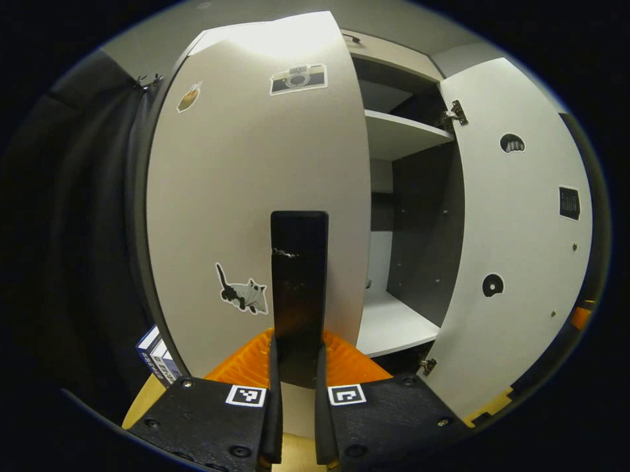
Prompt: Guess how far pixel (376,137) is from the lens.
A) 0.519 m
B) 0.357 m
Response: B)

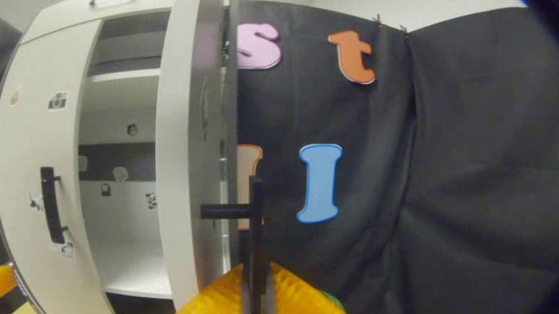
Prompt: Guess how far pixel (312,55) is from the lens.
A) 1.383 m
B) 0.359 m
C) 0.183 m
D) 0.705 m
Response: D)

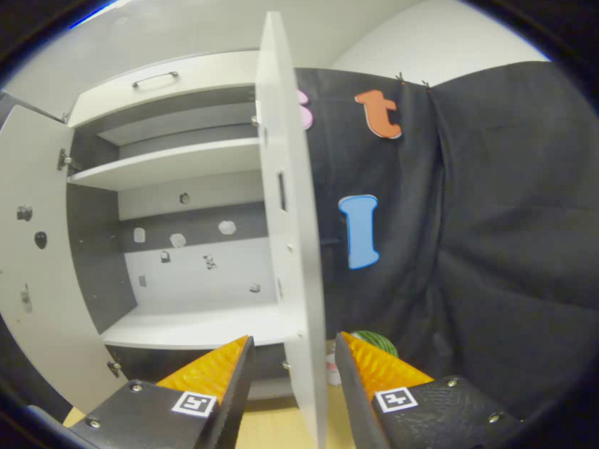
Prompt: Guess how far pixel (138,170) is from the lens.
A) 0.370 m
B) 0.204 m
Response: A)

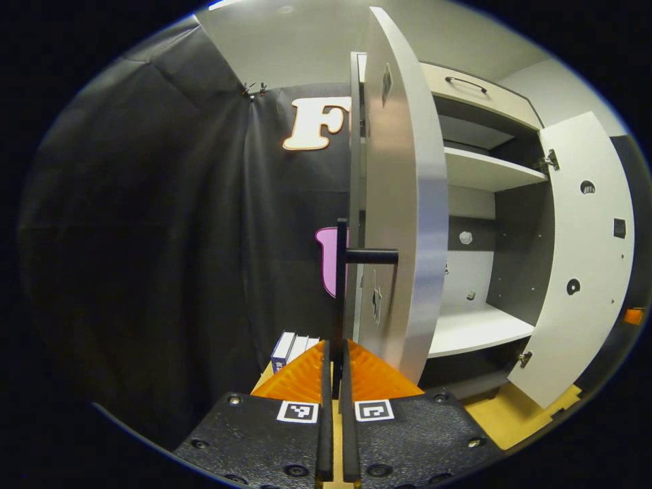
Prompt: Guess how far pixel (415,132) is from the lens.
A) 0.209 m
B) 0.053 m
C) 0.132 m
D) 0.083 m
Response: D)

